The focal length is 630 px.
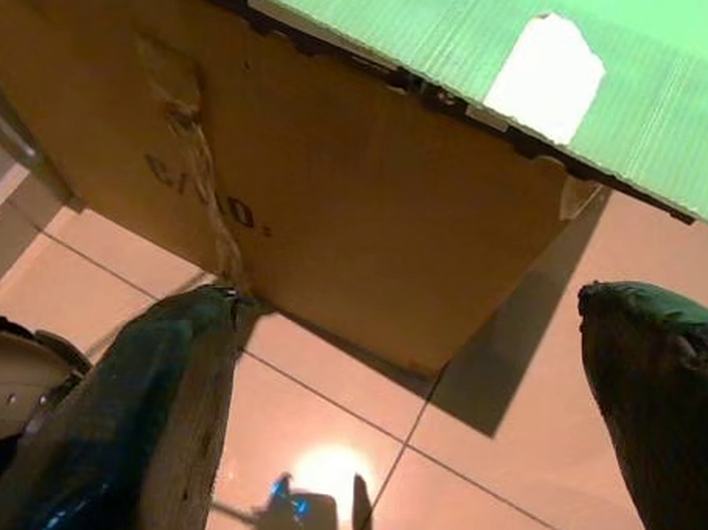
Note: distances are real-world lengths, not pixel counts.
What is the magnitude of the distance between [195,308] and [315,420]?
65.7 centimetres

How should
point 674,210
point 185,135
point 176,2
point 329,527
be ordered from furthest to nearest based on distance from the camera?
point 329,527
point 185,135
point 176,2
point 674,210

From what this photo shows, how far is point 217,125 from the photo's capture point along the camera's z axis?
0.408 metres

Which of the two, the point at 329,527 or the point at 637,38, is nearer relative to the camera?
the point at 637,38

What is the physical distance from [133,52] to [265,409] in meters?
0.451

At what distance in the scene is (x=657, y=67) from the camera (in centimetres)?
21.9

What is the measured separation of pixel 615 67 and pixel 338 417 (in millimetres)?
568

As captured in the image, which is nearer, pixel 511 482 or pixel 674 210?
pixel 674 210

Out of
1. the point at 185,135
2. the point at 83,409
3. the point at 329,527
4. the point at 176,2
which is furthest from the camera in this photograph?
the point at 329,527

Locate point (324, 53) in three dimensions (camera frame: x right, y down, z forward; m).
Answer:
(-0.013, -0.096, 0.278)

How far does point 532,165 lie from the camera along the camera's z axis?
278mm

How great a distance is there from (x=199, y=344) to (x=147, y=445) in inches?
0.67

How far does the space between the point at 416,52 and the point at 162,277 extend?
0.596 metres

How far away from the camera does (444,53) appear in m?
0.219

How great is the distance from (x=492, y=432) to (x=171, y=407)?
695 millimetres

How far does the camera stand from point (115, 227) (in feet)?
2.545

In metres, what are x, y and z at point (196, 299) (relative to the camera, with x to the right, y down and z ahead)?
(-0.022, 0.005, 0.089)

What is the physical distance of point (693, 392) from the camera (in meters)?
0.070

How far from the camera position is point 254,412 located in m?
0.718

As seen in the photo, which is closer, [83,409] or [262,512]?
[83,409]

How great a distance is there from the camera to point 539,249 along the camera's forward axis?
351 mm

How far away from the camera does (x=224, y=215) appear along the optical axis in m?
0.563

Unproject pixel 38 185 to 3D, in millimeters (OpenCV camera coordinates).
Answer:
(-378, -96, 749)
